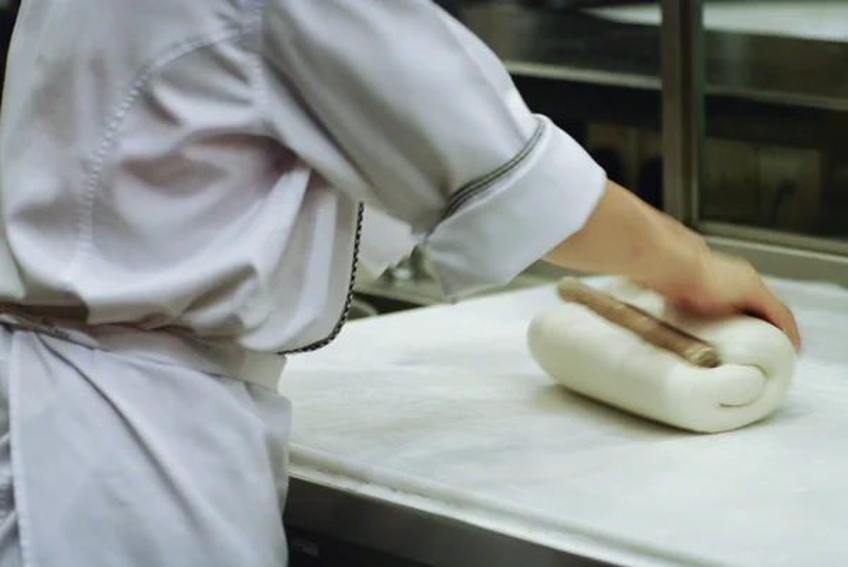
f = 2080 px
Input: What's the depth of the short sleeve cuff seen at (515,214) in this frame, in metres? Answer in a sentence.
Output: The distance between the lens and the short sleeve cuff seen at (515,214) is 2.021 metres.
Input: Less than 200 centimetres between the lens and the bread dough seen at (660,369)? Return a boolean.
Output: false
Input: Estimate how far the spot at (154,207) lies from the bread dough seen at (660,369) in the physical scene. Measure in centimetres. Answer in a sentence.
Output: A straight line from the bread dough seen at (660,369) to the spot at (154,207) would be 66.8 centimetres long.
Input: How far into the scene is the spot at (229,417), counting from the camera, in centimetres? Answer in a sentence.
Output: Seen from the camera, the spot at (229,417) lies at a depth of 204.7 centimetres.
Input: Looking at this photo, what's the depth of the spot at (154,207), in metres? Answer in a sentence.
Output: The spot at (154,207) appears at a camera distance of 1.994 metres.
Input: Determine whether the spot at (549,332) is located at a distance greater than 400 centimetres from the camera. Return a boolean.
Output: false
